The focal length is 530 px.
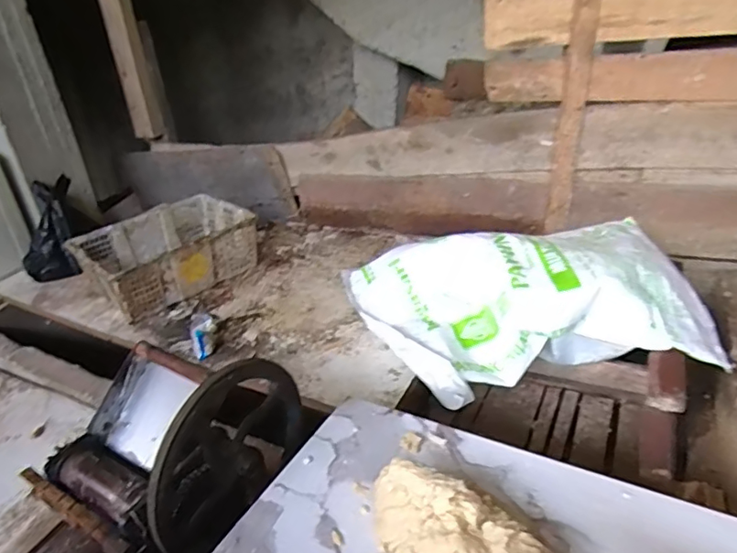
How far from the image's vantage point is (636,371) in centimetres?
110.2

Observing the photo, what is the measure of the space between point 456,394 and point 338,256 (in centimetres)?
72.1

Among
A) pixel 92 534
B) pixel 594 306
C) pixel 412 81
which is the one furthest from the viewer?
pixel 412 81

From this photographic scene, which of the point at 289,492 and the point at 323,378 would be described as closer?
the point at 289,492

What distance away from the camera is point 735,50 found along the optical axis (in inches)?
49.98

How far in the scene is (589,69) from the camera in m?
1.365

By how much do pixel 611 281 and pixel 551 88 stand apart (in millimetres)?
642

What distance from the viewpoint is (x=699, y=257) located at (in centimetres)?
147.1

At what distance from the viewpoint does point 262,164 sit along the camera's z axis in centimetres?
185.2

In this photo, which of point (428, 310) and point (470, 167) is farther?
point (470, 167)

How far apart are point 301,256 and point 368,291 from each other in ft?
1.570

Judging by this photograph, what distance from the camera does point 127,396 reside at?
29.04 inches

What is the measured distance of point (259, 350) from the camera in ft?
4.072

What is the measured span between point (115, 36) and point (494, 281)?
66.76 inches

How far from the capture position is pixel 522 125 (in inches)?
58.68

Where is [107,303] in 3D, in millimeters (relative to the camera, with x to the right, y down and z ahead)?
(-749, 78, 1465)

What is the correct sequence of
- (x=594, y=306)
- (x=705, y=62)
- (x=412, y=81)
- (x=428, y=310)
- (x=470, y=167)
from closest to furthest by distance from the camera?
1. (x=594, y=306)
2. (x=428, y=310)
3. (x=705, y=62)
4. (x=470, y=167)
5. (x=412, y=81)

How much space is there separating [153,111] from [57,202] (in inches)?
23.67

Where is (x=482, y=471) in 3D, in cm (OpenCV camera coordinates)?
(13.1, 22.6, 63.1)

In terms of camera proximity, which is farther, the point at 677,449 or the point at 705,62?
the point at 705,62

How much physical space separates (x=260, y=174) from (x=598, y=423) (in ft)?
4.293

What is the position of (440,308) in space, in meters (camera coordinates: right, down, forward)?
(0.154, 0.068, 1.167)

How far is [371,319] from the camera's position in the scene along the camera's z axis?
3.866 ft
